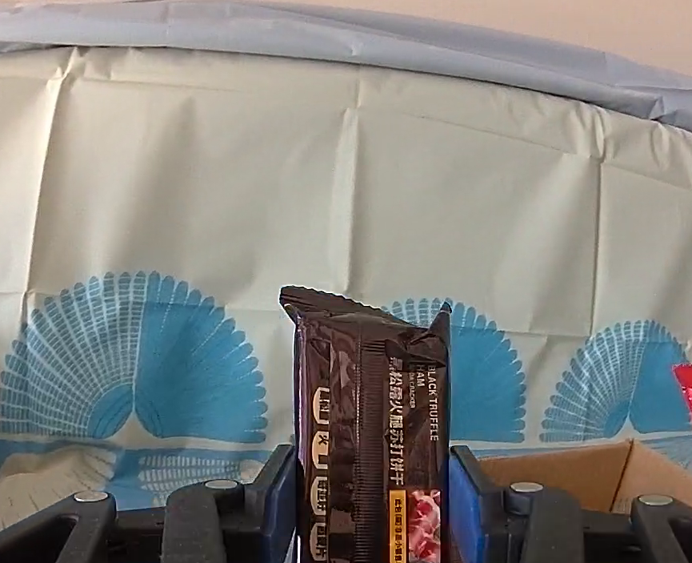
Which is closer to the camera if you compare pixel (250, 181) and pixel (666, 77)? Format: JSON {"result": "pixel (250, 181)"}
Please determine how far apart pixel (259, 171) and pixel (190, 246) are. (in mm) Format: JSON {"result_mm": 100}
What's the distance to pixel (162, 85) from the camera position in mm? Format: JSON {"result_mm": 559}
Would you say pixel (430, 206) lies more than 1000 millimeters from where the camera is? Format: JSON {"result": false}
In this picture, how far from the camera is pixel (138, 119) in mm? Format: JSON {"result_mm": 548}
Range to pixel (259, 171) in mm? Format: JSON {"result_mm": 582}
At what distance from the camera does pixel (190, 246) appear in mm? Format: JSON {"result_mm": 561}
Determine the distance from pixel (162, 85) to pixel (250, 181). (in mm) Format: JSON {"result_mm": 137}
